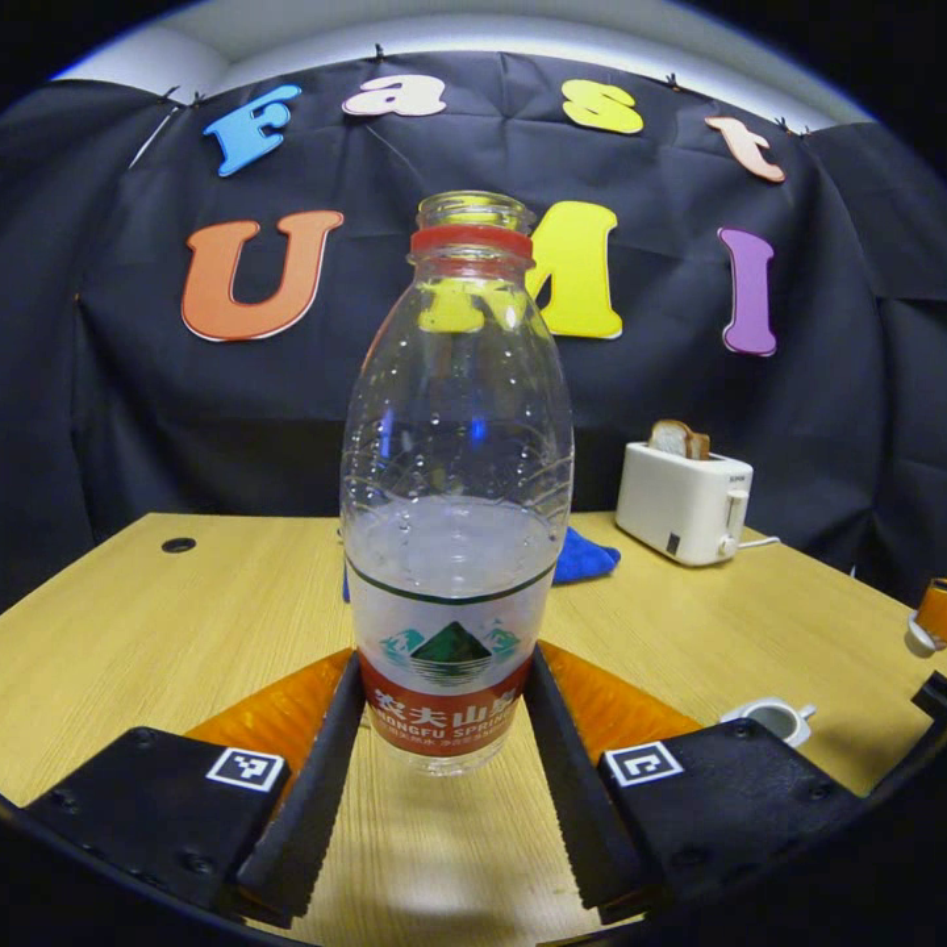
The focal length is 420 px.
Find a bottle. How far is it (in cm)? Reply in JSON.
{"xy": [459, 422], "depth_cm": 8.8}
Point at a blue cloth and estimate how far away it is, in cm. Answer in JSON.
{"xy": [588, 560], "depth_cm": 47.9}
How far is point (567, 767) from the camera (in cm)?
7.7
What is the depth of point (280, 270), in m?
0.571
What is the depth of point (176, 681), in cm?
24.3
